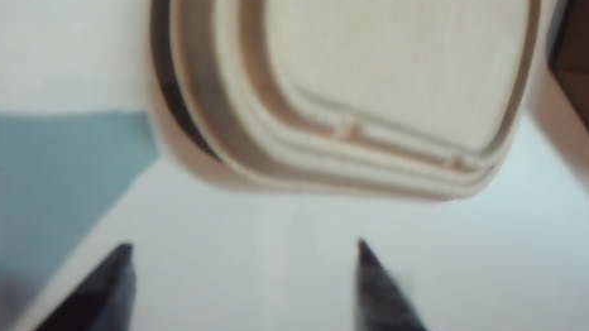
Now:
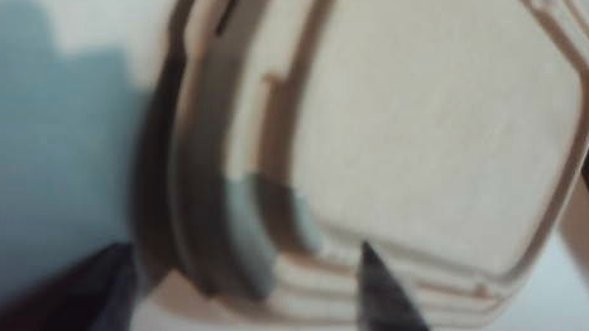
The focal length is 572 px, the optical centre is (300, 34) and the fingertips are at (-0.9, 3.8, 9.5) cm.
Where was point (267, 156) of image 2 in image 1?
[246, 35]
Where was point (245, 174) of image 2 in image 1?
[231, 49]
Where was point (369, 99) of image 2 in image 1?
out of view
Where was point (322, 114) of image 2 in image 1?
[288, 5]
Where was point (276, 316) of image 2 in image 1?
[277, 166]
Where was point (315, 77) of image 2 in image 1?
out of view
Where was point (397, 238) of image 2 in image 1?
[373, 110]
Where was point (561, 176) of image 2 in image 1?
[520, 62]
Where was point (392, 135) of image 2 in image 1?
[352, 24]
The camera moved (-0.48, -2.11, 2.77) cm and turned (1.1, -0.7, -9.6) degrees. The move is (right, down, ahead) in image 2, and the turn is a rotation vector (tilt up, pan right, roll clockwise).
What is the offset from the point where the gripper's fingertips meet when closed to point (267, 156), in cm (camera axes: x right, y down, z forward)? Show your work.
Same point in image 1: (246, 35)
Lens distortion: small
With the camera's turn undone = (246, 35) rotated by (-1.1, 0.7, 9.6) degrees = (253, 37)
Shift in y = 37 − 156 = -119 px
Pixels from centre = 37 − 34 = 3 px
Depth = (focal length × move down − pixels from centre × move ahead) ÷ shift = (572 × (-2.11) − 3 × 2.77) ÷ (-119) = (-1206.92 − 8.31) ÷ (-119) = -1215.23 ÷ (-119) = 10.2 cm
Right of the camera = (x − centre x) × depth ÷ focal length = (267 − 300) × 10.2 ÷ 572 = -0.6 cm
Down from the camera = (y − centre y) × depth ÷ focal length = (156 − 34) × 10.2 ÷ 572 = 2.2 cm
From the fingertips = (right, down, depth) − fingertips = (-0.6, 2.2, 10.2) − (-0.9, 3.8, 9.5) = (0.3, -1.6, 0.7) cm
Between the fingers? maybe
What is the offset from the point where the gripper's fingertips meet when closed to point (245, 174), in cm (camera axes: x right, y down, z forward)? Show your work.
Same point in image 1: (231, 49)
Lens distortion: small
With the camera's turn undone = (231, 49) rotated by (-1.1, 0.7, 9.6) degrees = (236, 49)
Shift in y = 49 − 174 = -125 px
Pixels from centre = 49 − 34 = 15 px
Depth = (focal length × move down − pixels from centre × move ahead) ÷ shift = (572 × (-2.11) − 15 × 2.77) ÷ (-125) = (-1206.92 − 41.55) ÷ (-125) = -1248.47 ÷ (-125) = 10.0 cm
Right of the camera = (x − centre x) × depth ÷ focal length = (245 − 300) × 10.0 ÷ 572 = -1.0 cm
Down from the camera = (y − centre y) × depth ÷ focal length = (174 − 34) × 10.0 ÷ 572 = 2.4 cm
From the fingertips = (right, down, depth) − fingertips = (-1.0, 2.4, 10.0) − (-0.9, 3.8, 9.5) = (-0.1, -1.4, 0.5) cm
Between the fingers? maybe
